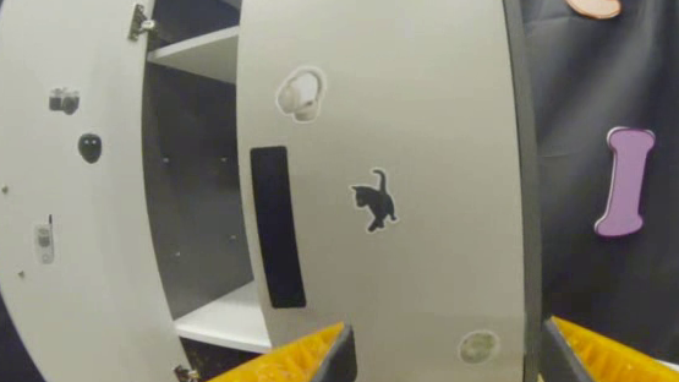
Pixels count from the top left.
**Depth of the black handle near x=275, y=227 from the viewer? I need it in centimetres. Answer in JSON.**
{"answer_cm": 37.1}

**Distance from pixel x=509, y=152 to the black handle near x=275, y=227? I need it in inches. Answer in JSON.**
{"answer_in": 9.1}

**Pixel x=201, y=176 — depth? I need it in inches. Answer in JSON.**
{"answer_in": 25.1}

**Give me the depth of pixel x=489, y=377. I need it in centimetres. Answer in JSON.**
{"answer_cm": 35.7}

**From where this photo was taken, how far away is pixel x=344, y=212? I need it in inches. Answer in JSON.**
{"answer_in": 14.2}

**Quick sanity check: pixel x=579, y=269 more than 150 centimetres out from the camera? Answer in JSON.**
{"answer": false}

